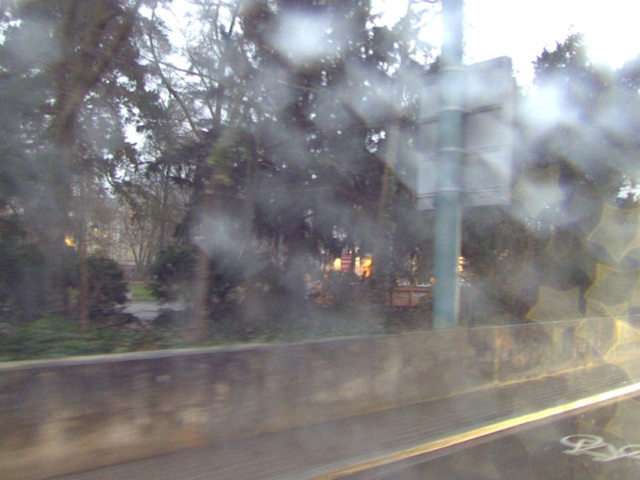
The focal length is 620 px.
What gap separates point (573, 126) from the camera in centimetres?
1493

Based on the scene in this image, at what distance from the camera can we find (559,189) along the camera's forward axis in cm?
1399

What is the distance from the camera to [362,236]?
1442cm

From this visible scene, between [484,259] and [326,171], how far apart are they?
3524 mm

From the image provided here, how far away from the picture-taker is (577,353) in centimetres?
1030

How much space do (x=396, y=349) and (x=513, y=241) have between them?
721 centimetres

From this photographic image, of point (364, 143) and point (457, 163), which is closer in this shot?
point (457, 163)

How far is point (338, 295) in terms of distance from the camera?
16419 mm

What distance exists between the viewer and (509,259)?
507 inches

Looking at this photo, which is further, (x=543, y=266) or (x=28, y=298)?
(x=543, y=266)

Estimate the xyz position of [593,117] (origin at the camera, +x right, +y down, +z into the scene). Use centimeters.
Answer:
(591, -254, 1467)

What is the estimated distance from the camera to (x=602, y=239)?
16141 millimetres

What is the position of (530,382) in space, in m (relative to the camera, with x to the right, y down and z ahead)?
(2.85, 1.89, 8.91)

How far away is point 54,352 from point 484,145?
6095mm

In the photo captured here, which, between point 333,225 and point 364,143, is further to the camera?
point 333,225

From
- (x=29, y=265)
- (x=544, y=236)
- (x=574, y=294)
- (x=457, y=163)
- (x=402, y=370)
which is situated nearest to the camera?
(x=402, y=370)

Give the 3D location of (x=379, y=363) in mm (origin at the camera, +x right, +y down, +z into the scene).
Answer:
(616, 1272, 6691)

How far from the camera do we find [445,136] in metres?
8.79

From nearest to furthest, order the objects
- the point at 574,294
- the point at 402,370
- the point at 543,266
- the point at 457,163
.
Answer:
the point at 402,370 → the point at 457,163 → the point at 543,266 → the point at 574,294

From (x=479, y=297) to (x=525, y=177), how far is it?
4.76 m

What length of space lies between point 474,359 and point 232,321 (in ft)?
21.9

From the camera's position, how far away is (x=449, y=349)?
768 centimetres

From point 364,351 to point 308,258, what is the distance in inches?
524
